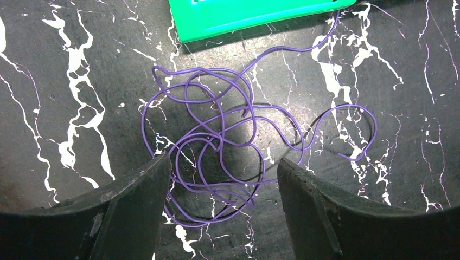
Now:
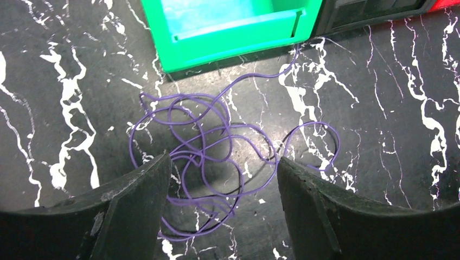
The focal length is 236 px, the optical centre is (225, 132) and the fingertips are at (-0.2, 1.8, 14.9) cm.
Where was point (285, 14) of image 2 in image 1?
out of view
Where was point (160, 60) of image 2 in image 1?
[176, 28]
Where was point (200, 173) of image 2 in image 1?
[218, 157]
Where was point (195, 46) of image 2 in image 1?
[216, 12]
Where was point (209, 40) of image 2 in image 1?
[235, 3]
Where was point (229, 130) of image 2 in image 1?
[252, 111]
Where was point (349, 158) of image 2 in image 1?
[384, 147]
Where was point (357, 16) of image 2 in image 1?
out of view
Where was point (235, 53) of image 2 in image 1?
[262, 21]
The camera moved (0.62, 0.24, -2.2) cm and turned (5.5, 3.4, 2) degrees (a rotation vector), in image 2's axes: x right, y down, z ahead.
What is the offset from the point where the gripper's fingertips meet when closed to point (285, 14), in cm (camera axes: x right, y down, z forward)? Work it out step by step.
Same point in image 1: out of view, so can't triangulate
Estimated depth: about 16.9 cm
Right of the camera = (x - centre x) * depth / focal length = (285 - 225) * 16.9 / 236 = 4.3 cm
Down from the camera = (y - centre y) * depth / focal length = (14 - 132) * 16.9 / 236 = -8.4 cm
From the fingertips = (right, down, depth) - fingertips = (4.3, -8.4, 16.9) - (-0.2, 1.8, 14.9) = (4.5, -10.2, 2.0) cm
Would closing now pinch that exact spot? no
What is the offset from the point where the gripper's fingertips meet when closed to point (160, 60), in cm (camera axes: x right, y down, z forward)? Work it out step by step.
Same point in image 1: (176, 28)
Lens distortion: small
With the camera's turn undone = (176, 28) rotated by (-5.5, -3.4, -2) degrees = (160, 55)
Disparity in y = 55 - 60 = -5 px, too small to triangulate
Estimated depth: about 16.0 cm
Right of the camera = (x - centre x) * depth / focal length = (160 - 225) * 16.0 / 236 = -4.4 cm
Down from the camera = (y - centre y) * depth / focal length = (60 - 132) * 16.0 / 236 = -4.9 cm
From the fingertips = (right, down, depth) - fingertips = (-4.4, -4.9, 16.0) - (-0.2, 1.8, 14.9) = (-4.2, -6.7, 1.1) cm
Would closing now pinch that exact spot? no
